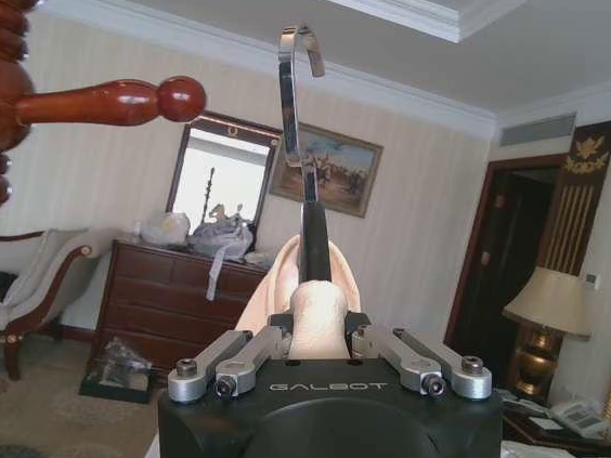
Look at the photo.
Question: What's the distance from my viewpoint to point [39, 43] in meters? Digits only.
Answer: 2.96

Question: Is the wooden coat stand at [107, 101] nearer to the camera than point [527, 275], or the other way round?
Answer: wooden coat stand at [107, 101]

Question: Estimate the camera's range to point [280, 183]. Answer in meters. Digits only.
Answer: 3.37

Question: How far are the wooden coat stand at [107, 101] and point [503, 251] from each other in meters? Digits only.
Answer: 3.79

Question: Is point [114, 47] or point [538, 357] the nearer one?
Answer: point [538, 357]

